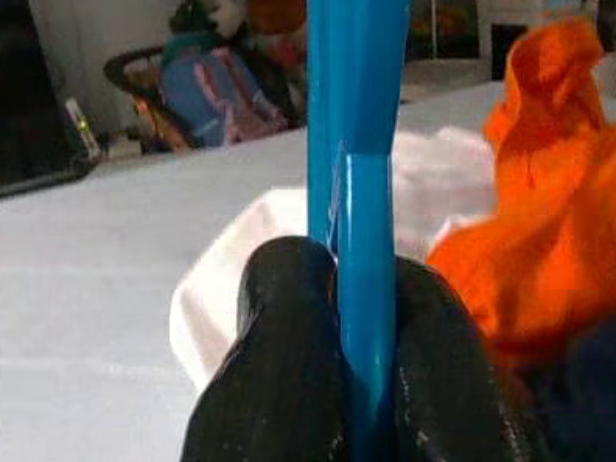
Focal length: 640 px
[request] Is pixel column 73, row 433 further back in the scene than pixel column 290, row 268?
[A] Yes [B] No
[reply] [A]
[request] Looking at this photo, is pixel column 590, row 117 or pixel column 495, row 215 farther from where the picture was taken?
[A] pixel column 495, row 215 [B] pixel column 590, row 117
[reply] [B]
[request] Which is closer to where the photo was taken from, pixel column 380, row 360 or pixel column 61, row 417?
[A] pixel column 61, row 417 [B] pixel column 380, row 360
[reply] [B]
[request] Distance of pixel column 579, row 344 from camera < 10 cm?
[A] No [B] Yes
[reply] [A]
[request] Roughly how far is pixel column 290, row 268 from pixel column 579, row 344 in the actual scene?
[A] 13.8 cm [B] 24.9 cm
[reply] [A]
